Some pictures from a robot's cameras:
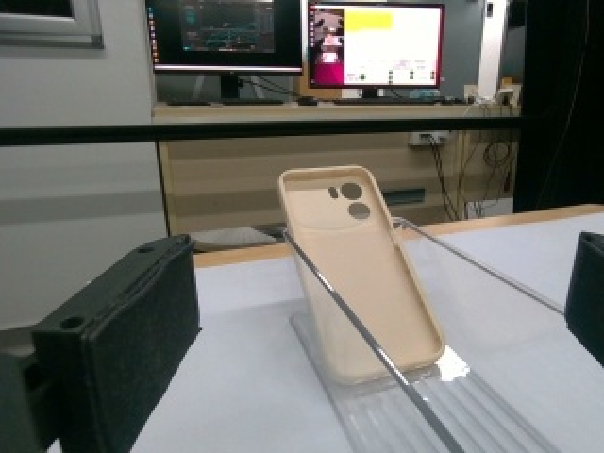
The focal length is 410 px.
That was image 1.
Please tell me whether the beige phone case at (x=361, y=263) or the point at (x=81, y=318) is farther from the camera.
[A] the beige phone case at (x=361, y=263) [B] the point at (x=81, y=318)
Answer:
A
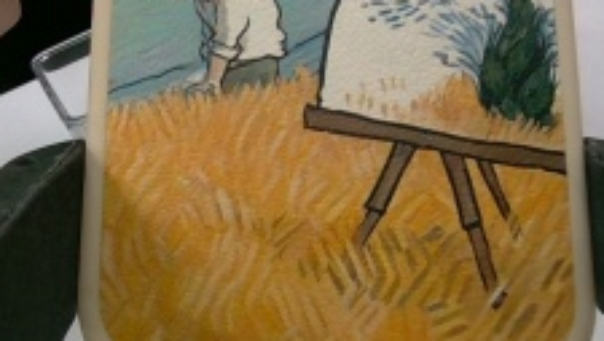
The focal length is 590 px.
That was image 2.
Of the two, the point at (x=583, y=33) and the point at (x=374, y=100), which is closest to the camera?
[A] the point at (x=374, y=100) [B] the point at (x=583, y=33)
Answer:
A
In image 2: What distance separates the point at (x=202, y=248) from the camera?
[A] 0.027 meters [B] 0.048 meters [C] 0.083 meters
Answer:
C
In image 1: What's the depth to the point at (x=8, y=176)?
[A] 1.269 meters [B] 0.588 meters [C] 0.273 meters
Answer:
A
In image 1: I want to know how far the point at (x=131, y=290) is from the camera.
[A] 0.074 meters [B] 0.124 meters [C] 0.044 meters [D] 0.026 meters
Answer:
A
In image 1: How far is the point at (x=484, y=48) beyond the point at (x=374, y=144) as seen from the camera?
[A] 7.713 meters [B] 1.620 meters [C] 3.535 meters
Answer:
C
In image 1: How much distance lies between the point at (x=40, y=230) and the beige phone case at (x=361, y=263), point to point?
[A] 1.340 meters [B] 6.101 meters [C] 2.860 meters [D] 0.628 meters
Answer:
A
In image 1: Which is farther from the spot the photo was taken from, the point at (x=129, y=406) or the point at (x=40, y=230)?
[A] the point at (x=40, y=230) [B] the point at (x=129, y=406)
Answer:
A
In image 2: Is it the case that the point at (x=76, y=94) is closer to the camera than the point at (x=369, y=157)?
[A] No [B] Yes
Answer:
A
